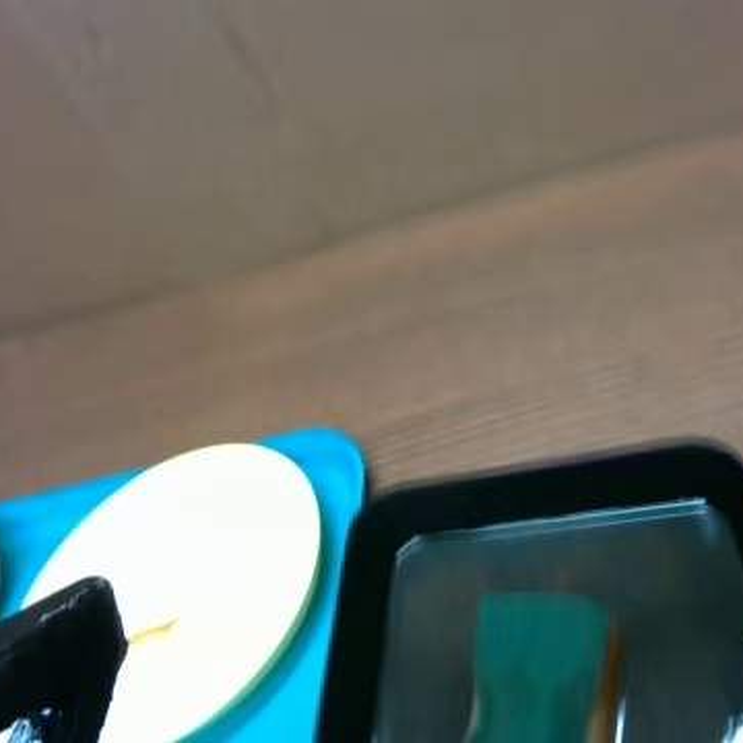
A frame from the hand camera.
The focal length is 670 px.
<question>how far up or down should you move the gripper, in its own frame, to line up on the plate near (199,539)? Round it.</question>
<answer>Down 19 cm</answer>
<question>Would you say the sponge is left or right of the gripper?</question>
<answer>Right</answer>
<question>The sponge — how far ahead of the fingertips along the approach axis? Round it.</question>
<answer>About 12 cm</answer>
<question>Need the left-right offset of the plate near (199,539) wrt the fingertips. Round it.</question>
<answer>Left 15 cm</answer>
